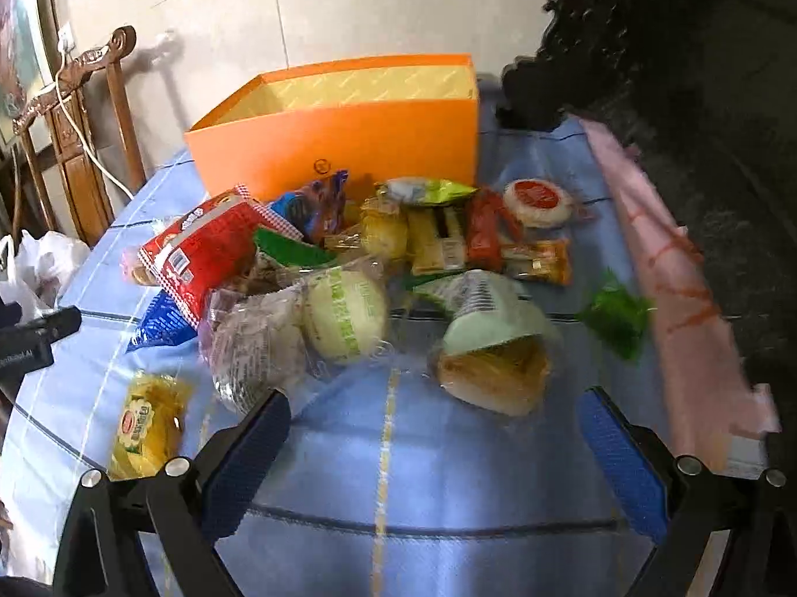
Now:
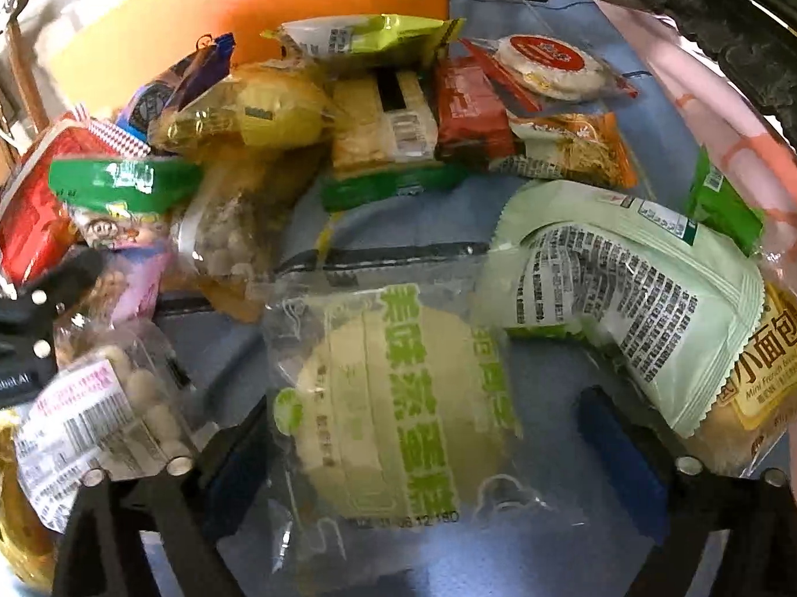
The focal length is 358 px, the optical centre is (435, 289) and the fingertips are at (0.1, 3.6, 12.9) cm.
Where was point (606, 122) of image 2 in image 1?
[560, 245]
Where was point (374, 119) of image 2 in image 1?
[433, 243]
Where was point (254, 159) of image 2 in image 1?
[374, 259]
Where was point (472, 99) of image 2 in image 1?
[485, 236]
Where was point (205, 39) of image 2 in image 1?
[321, 162]
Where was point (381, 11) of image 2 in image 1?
[437, 175]
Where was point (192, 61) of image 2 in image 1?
[324, 185]
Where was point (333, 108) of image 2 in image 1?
[411, 233]
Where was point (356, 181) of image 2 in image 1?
[424, 276]
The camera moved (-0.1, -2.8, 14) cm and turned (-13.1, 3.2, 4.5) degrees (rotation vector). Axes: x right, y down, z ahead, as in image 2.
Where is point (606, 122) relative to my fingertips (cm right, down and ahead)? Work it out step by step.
Match in image 1: (560, 245)
Lens distortion: too large to triangulate
Estimated depth ≈ 16.9 cm
Right of the camera ≈ 9.6 cm
Down from the camera ≈ -9.4 cm
From the fingertips = (right, down, depth) - fingertips = (9.6, -9.4, 16.9) - (0.1, 3.6, 12.9) = (9.5, -13.0, 4.0) cm
Between the fingers? no
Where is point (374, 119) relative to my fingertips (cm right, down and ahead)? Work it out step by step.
Match in image 1: (433, 243)
Lens distortion: too large to triangulate
Estimated depth ≈ 14.3 cm
Right of the camera ≈ -2.7 cm
Down from the camera ≈ -7.5 cm
From the fingertips = (right, down, depth) - fingertips = (-2.7, -7.5, 14.3) - (0.1, 3.6, 12.9) = (-2.8, -11.1, 1.4) cm
Between the fingers? no
